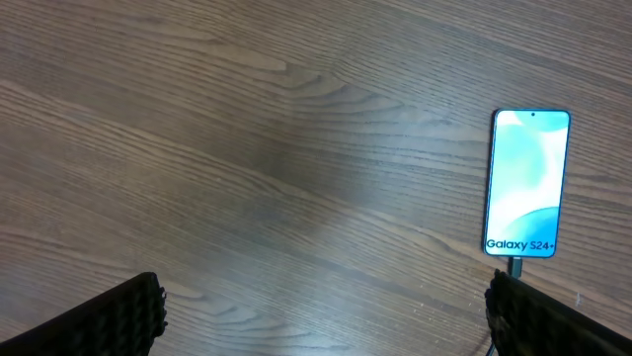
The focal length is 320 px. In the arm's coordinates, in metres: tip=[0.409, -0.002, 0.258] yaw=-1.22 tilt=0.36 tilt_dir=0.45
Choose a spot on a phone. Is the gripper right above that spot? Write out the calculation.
Phone: at (529, 136)
Going straight down, the gripper lands at: (324, 186)
Gap right in the picture: about 0.213 m
Gap up in the picture: about 0.056 m
Picture right, in the arm's axes = (cos(yaw), sin(yaw)) = (cos(-1.22), sin(-1.22)) = (0.344, -0.939)
Picture up, in the arm's axes = (-sin(yaw), cos(yaw)) = (0.939, 0.344)
Move = gap right * picture right + gap up * picture up = 0.213 * (0.344, -0.939) + 0.056 * (0.939, 0.344) = (0.126, -0.181) m
New position = tip + move = (0.409, -0.002) + (0.126, -0.181) = (0.535, -0.183) m
Length of the move = sqrt(0.126^2 + (-0.181)^2) = 0.221 m
Lined up (within 0.02 m)? 0.221 >= 0.02, so no
